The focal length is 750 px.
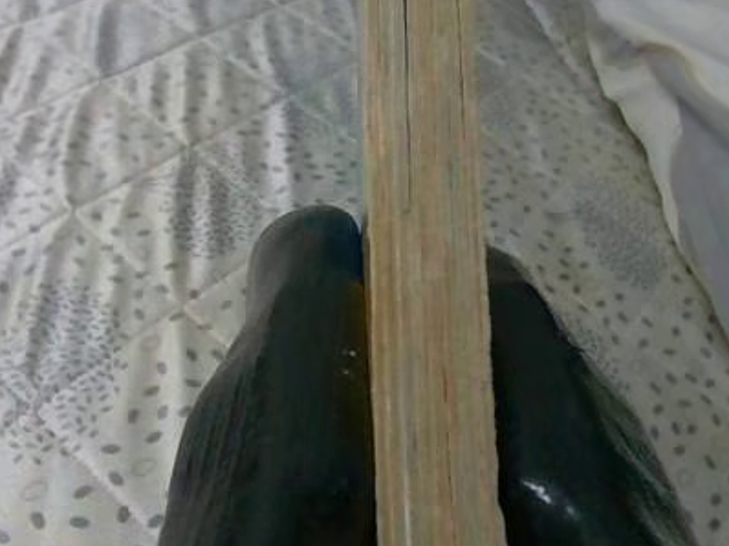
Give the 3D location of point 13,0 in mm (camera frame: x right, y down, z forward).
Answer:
(-283, -219, 572)

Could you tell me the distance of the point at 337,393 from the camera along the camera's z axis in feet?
0.211

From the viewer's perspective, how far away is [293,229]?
0.292ft

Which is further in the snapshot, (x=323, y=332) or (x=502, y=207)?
(x=502, y=207)

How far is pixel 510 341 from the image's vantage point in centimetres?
7.2

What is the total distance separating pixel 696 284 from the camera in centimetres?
53.7

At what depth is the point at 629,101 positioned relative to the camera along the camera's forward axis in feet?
1.947

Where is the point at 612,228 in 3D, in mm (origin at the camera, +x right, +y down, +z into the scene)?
(183, -34, 553)

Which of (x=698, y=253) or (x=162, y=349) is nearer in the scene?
(x=162, y=349)

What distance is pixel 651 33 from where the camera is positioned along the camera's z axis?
21.91 inches

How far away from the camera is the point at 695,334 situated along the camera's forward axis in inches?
19.97

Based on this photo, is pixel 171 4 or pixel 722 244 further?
pixel 171 4

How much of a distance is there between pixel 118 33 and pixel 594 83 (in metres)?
0.417

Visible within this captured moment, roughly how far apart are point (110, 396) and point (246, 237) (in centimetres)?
13.4

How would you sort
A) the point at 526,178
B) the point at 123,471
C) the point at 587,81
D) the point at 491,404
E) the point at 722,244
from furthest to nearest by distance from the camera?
the point at 587,81
the point at 526,178
the point at 722,244
the point at 123,471
the point at 491,404

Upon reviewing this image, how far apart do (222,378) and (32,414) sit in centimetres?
34.1

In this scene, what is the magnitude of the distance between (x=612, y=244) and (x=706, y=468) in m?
0.166

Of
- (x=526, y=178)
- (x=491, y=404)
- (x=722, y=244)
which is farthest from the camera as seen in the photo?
(x=526, y=178)

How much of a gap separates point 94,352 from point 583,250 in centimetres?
33.4

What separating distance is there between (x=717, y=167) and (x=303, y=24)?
0.350 metres

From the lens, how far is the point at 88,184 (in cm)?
47.0

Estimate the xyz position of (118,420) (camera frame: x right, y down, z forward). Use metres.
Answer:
(-0.125, 0.074, 0.380)

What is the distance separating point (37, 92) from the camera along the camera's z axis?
0.514m
